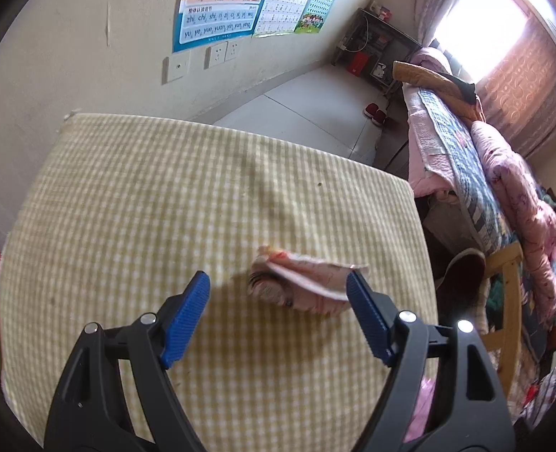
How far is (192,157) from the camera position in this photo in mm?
213

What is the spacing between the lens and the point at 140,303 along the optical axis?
14.0 cm

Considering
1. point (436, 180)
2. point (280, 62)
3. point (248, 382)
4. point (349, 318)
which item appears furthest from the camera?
point (280, 62)

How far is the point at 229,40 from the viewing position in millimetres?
541

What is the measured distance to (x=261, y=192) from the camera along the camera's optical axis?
0.220m

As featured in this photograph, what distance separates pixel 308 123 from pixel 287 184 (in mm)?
986

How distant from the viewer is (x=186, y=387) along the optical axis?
0.122 metres

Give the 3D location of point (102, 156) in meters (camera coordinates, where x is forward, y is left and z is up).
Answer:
(0.177, 0.195, 0.074)

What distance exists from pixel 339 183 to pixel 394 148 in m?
0.732

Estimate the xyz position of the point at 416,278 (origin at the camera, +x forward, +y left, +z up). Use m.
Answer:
(0.237, -0.178, -0.069)

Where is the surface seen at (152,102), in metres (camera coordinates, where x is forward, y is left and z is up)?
(0.481, 0.363, 0.349)

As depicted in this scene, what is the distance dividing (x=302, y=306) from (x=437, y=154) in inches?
20.13

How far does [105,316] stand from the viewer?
0.405 ft

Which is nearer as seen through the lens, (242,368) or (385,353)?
(385,353)

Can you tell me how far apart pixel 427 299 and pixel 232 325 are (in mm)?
242

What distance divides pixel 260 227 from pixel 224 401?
15.7cm

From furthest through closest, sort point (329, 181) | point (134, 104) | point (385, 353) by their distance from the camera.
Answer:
point (134, 104) > point (329, 181) > point (385, 353)

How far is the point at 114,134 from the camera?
0.192 metres

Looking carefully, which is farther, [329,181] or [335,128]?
[335,128]

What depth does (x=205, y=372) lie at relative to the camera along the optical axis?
0.437ft

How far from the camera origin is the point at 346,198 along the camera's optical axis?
0.831 ft

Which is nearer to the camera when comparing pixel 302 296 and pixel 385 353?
pixel 385 353

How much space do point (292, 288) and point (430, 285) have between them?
215mm
